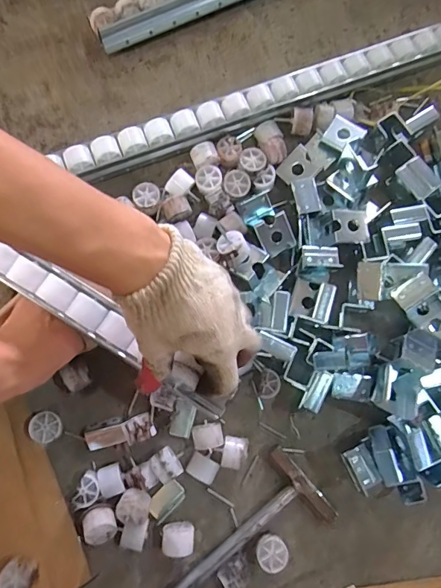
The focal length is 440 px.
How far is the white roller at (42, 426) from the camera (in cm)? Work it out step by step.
Opposite edges: (26, 428), (63, 428)
Real span ≈ 4.2 cm
Span in the image = 63 - 26 = 37 px
Depth = focal length * real span / span in the image = 440 * 4.2 / 37 = 49.9 cm
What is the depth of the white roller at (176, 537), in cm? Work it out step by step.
Opposite edges: (178, 521), (178, 558)
Real span ≈ 4.2 cm
Span in the image = 558 - 521 = 37 px
Depth = focal length * real span / span in the image = 440 * 4.2 / 37 = 49.9 cm
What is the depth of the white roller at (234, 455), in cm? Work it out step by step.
Opposite edges: (237, 437), (231, 469)
Real span ≈ 3.9 cm
Span in the image = sqrt((237 - 231)^2 + (469 - 437)^2) = 33 px
Depth = focal length * real span / span in the image = 440 * 3.9 / 33 = 52.0 cm
